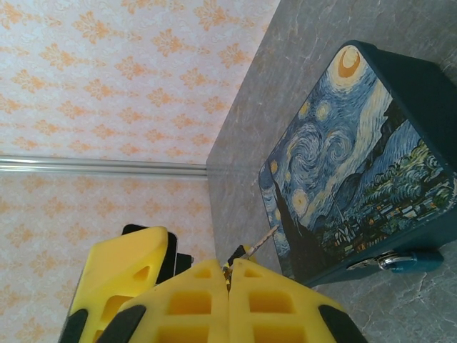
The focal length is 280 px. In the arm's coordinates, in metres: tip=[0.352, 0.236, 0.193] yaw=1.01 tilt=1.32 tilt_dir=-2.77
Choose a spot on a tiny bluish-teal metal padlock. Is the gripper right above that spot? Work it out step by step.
Tiny bluish-teal metal padlock: pixel (410, 261)
Spot straight below the gripper: (451, 259)
Offset right in the picture ≈ -0.059 m
Offset up in the picture ≈ -0.011 m
Picture right, in the arm's axes = (cos(yaw), sin(yaw)) = (cos(1.01), sin(1.01)) = (0.532, 0.847)
Picture up, in the arm's axes = (-sin(yaw), cos(yaw)) = (-0.847, 0.532)
Move = offset right * picture right + offset up * picture up = -0.059 * (0.532, 0.847) + (-0.011) * (-0.847, 0.532) = (-0.022, -0.056) m
Target = tip + move = (0.352, 0.236) + (-0.022, -0.056) = (0.330, 0.180) m
Distance to move = sqrt((-0.022)^2 + (-0.056)^2) = 0.060 m
Lined up (within 0.02 m)? 0.060 >= 0.02, so no
